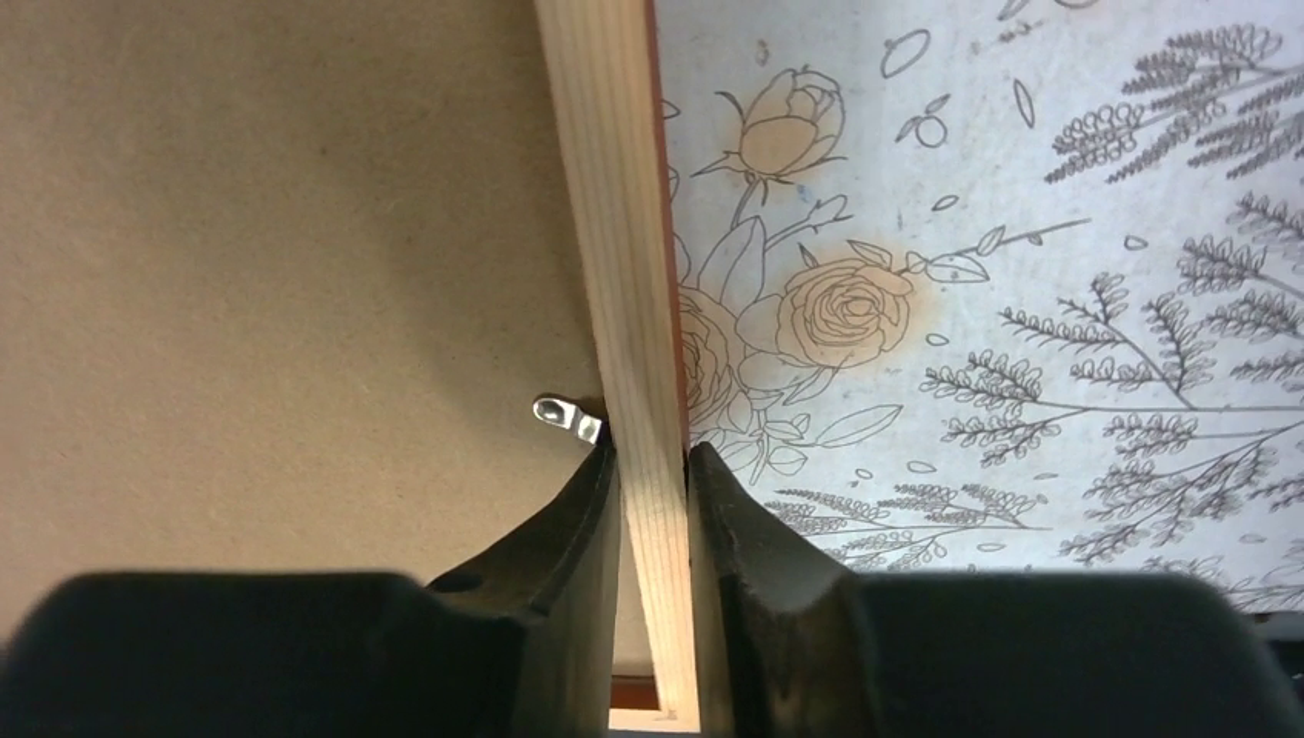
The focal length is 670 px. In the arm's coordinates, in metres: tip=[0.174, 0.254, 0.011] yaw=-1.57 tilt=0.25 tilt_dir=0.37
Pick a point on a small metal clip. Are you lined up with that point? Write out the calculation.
Small metal clip: at (558, 411)
Going straight down, the gripper lands at: (654, 458)
Gap right in the image ≈ -0.021 m
Gap up in the image ≈ 0.010 m
Image right, in the arm's axes = (cos(yaw), sin(yaw)) = (cos(-1.57), sin(-1.57)) = (0.001, -1.000)
Image up, in the arm's axes = (-sin(yaw), cos(yaw)) = (1.000, 0.001)
Move = gap right × image right + gap up × image up = -0.021 × (0.001, -1.000) + 0.010 × (1.000, 0.001) = (0.010, 0.021) m
New position = tip + move = (0.174, 0.254) + (0.010, 0.021) = (0.184, 0.275) m
Distance to move = √(0.010² + 0.021²) = 0.023 m
Lined up (within 0.02 m)? 0.023 ≥ 0.02, so no
